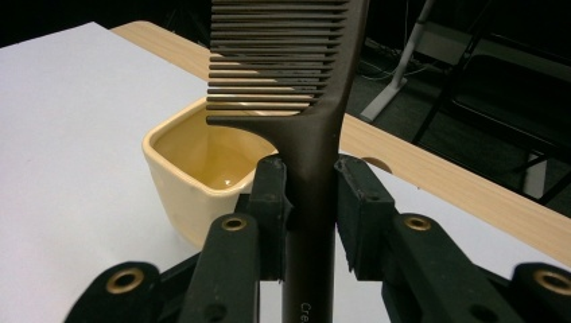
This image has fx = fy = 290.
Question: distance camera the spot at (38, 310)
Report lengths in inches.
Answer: 8.5

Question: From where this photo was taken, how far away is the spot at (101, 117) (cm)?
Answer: 35.8

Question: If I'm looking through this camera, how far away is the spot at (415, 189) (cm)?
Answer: 32.1

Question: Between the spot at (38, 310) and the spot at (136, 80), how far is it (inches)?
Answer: 12.0

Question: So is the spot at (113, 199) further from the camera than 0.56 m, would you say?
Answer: Nope.

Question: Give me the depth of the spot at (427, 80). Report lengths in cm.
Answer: 170.6

